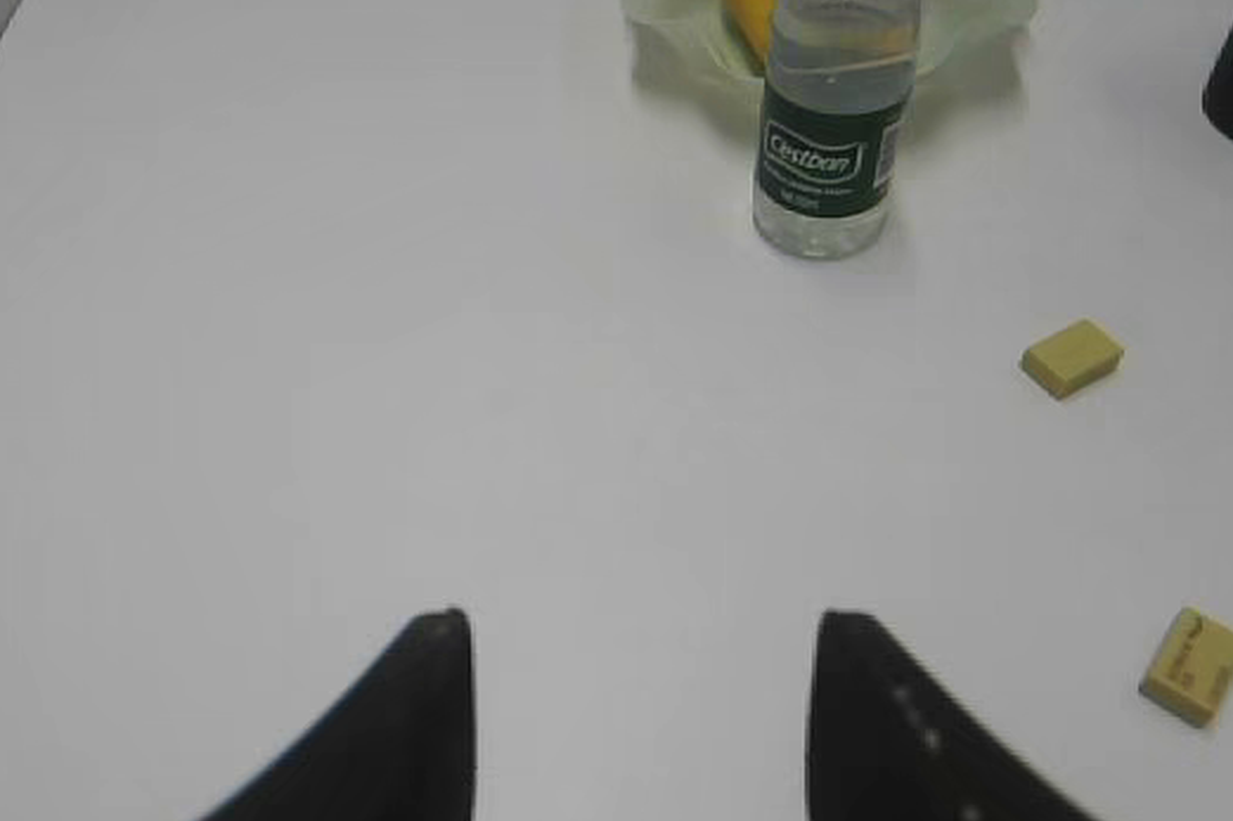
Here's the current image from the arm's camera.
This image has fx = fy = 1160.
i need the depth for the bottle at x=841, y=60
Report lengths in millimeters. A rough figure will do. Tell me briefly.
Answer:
Looking through the camera, the bottle at x=841, y=60 is about 437mm away.
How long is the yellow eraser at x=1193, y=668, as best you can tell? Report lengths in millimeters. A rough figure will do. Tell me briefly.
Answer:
Physically, the yellow eraser at x=1193, y=668 is about 33mm in length.
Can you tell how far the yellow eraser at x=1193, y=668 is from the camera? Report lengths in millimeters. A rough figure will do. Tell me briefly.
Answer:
The yellow eraser at x=1193, y=668 is at a depth of 366mm.
